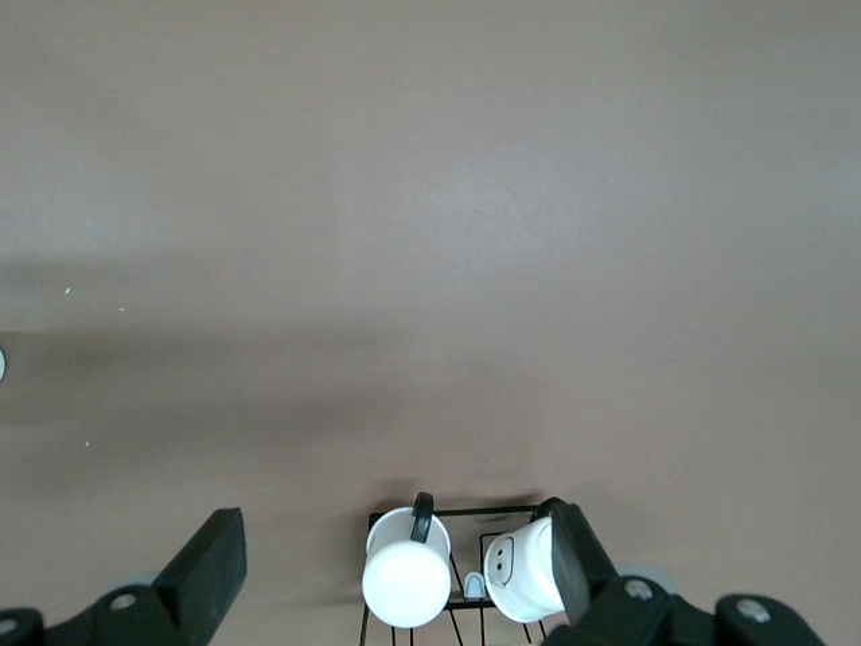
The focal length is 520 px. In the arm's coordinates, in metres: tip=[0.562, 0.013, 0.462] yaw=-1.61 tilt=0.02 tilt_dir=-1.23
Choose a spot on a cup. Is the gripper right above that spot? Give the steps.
Cup: at (408, 578)
Spot straight below the gripper: (412, 333)
Gap right in the image ≈ -0.006 m
Gap up in the image ≈ -0.220 m
Image right, in the arm's axes = (cos(yaw), sin(yaw)) = (cos(-1.61), sin(-1.61)) = (-0.039, -0.999)
Image up, in the arm's axes = (-sin(yaw), cos(yaw)) = (0.999, -0.039)
Move = gap right · image right + gap up · image up = -0.006 · (-0.039, -0.999) + (-0.220) · (0.999, -0.039) = (-0.220, 0.015) m
Goal = tip + move = (0.562, 0.013) + (-0.220, 0.015) = (0.342, 0.028) m
Length of the move = √((-0.220)² + 0.015²) = 0.221 m
Lined up (within 0.02 m)? 0.221 ≥ 0.02, so no
